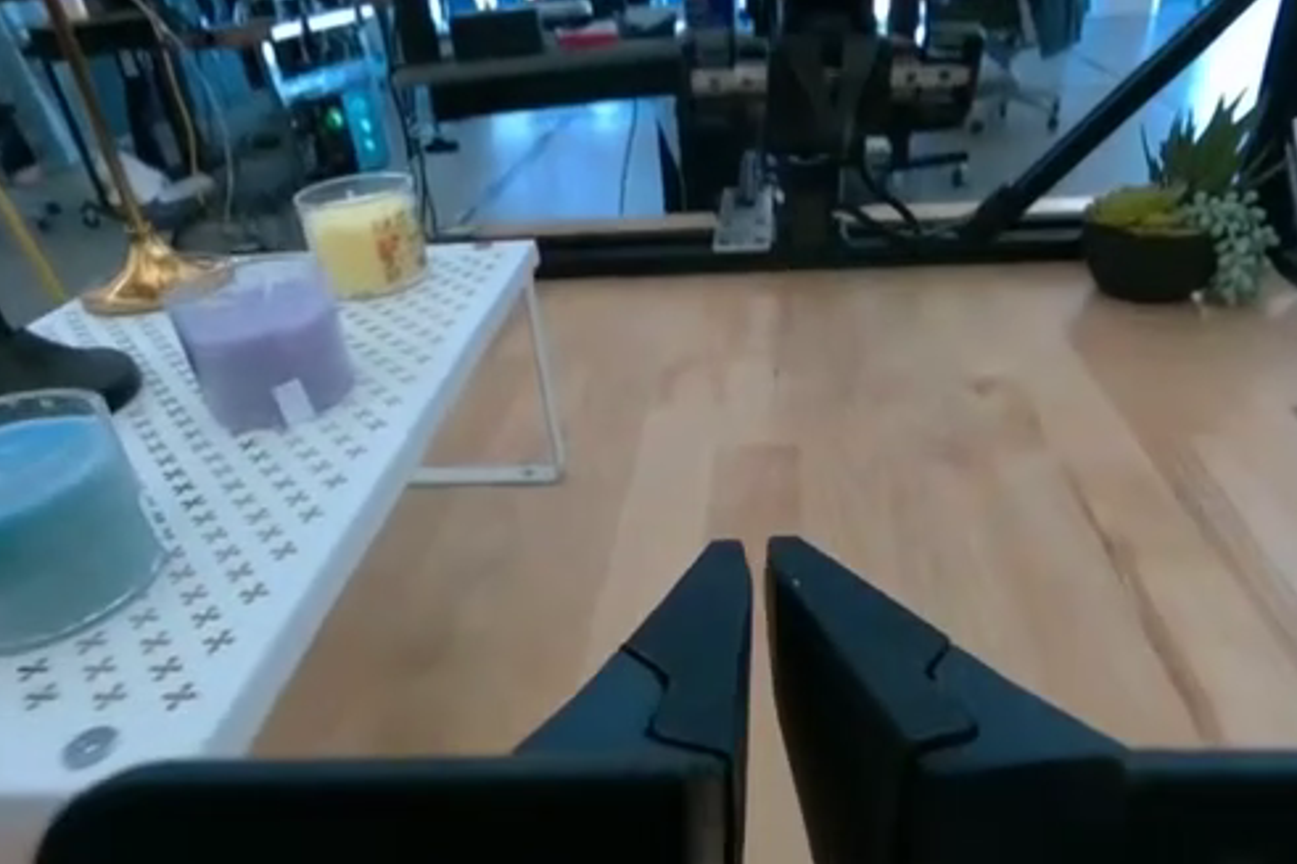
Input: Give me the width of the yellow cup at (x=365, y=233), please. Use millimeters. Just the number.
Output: 48
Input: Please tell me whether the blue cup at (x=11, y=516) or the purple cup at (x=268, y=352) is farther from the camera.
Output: purple cup
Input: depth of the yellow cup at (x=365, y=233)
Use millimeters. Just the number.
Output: 368
